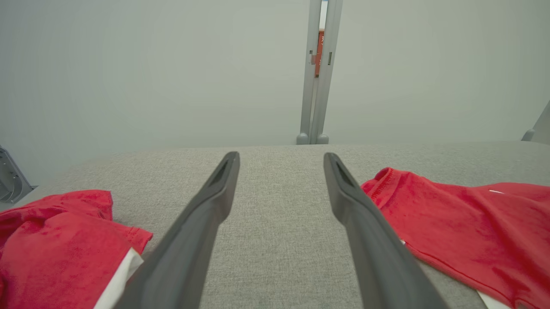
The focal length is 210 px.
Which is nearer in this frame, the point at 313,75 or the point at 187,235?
the point at 187,235

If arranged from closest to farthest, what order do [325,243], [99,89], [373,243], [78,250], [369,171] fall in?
[373,243]
[78,250]
[325,243]
[369,171]
[99,89]

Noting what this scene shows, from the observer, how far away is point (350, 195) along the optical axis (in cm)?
7.7

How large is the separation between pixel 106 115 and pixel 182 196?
56.4 centimetres

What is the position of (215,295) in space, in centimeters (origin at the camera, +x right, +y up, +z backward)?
(-4.7, -12.0, -16.8)

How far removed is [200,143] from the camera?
2.332 ft

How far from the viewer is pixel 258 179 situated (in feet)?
0.97

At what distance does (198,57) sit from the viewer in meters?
0.58

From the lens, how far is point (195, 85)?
2.014 ft

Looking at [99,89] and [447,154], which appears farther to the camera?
[99,89]

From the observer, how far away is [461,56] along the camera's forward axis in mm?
618

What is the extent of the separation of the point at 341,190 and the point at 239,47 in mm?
588

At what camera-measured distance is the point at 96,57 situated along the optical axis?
21.70 inches

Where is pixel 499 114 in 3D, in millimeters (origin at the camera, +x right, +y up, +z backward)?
(825, 122, -734)

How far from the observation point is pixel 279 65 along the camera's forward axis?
2.000 feet

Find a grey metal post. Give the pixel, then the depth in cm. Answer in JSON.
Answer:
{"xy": [323, 80], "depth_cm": 63.3}

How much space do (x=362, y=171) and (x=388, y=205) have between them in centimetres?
9.0

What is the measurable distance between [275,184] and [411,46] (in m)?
0.61
